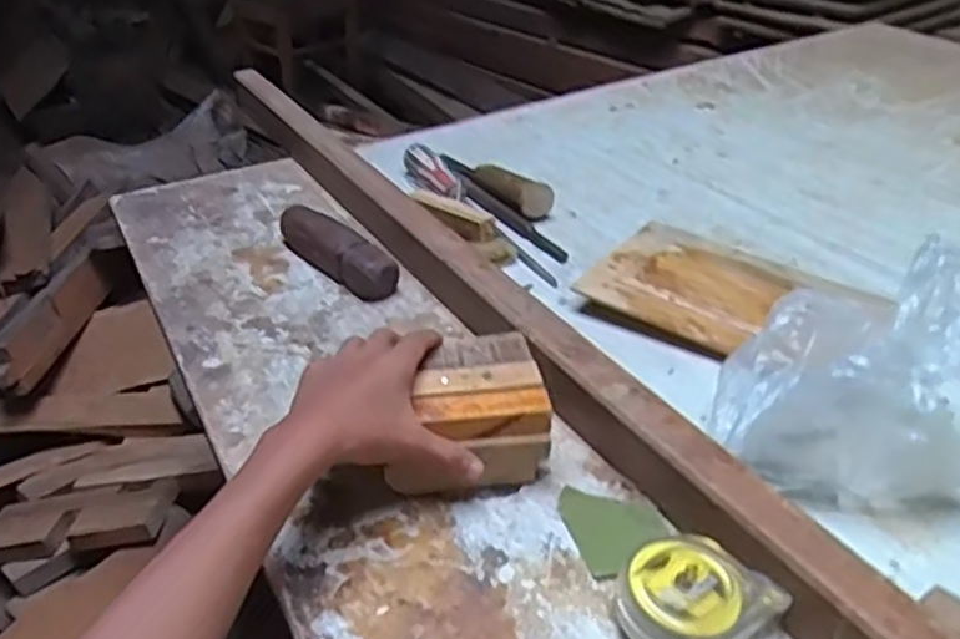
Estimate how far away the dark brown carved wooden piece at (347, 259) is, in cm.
78.1
